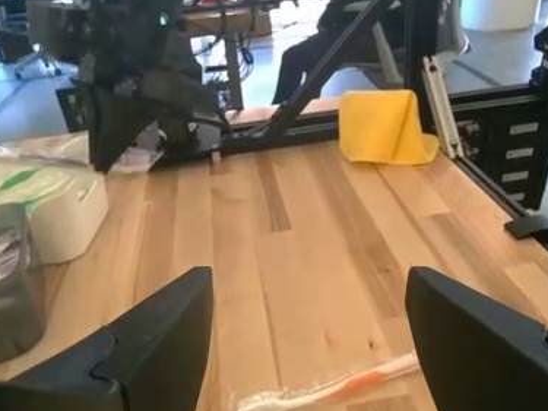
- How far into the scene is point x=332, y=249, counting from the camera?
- Its depth is about 19.1 inches.
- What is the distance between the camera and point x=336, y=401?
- It's 13.2 inches away.
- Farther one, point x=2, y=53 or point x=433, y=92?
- point x=2, y=53
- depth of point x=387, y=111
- It's 24.2 inches away.
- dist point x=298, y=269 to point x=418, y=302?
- About 14.3 inches, straight-line.
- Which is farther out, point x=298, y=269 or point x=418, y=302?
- It would be point x=298, y=269.
